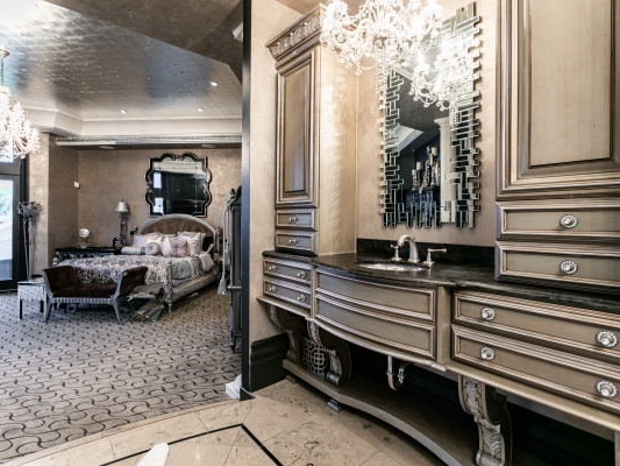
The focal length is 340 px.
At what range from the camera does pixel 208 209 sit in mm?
7672

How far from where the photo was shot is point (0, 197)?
6.60 metres

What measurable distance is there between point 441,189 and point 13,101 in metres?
7.70

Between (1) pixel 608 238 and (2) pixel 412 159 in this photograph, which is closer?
(1) pixel 608 238

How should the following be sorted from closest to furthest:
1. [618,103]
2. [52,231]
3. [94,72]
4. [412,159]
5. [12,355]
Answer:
[618,103] < [412,159] < [12,355] < [94,72] < [52,231]

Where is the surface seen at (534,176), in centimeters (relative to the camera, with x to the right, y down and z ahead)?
(90, -23, 135)

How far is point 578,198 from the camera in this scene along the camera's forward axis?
124 cm

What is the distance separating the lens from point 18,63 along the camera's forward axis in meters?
4.71

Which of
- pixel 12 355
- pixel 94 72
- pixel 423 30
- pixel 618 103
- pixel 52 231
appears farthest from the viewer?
pixel 52 231

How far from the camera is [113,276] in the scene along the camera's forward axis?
17.1ft

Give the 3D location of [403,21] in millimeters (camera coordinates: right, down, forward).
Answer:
(514, -1166, 1868)

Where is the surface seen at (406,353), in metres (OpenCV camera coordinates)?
(0.44, 0.55, 1.55)

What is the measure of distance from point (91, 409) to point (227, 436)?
1.22 m

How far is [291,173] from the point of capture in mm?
2533

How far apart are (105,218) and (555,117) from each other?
8.78 metres

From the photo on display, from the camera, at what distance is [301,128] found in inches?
95.8

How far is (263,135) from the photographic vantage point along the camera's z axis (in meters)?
2.62

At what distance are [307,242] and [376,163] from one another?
815mm

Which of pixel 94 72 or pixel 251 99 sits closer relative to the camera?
pixel 251 99

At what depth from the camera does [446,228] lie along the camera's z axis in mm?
2149

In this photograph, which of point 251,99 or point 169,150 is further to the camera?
point 169,150

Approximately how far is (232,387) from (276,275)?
3.47 feet

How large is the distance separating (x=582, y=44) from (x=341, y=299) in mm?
1490
